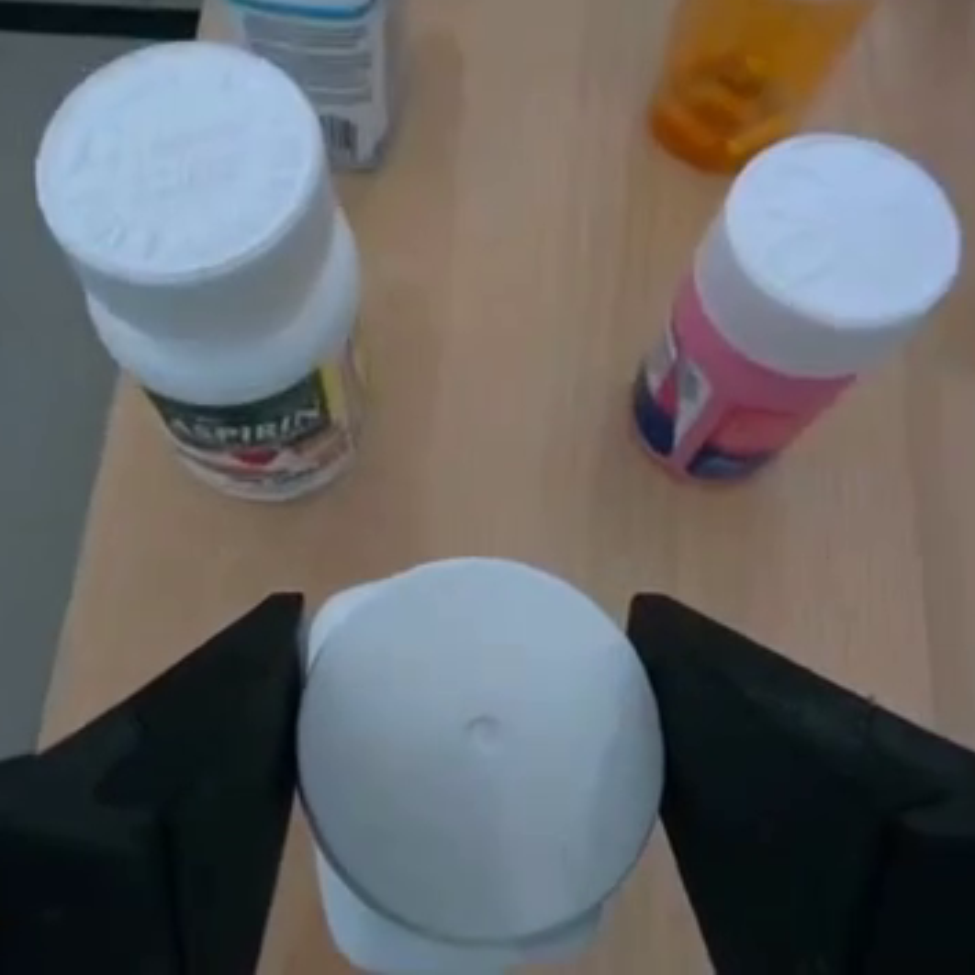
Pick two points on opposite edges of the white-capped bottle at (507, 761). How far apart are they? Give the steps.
True size ≈ 3.6 cm
Endpoints: (301, 761), (662, 761)
Apparent size = 662 − 301 = 361 px
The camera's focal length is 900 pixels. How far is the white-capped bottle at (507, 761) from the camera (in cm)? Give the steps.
Depth = focal length × true size / apparent size = 900 × 3.6 / 361 = 9.0 cm
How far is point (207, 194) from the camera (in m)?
0.13
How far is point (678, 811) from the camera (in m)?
0.09
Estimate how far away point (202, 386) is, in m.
0.15
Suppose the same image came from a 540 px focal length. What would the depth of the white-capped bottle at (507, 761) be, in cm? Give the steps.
Depth = focal length × true size / apparent size = 540 × 3.6 / 361 = 5.4 cm
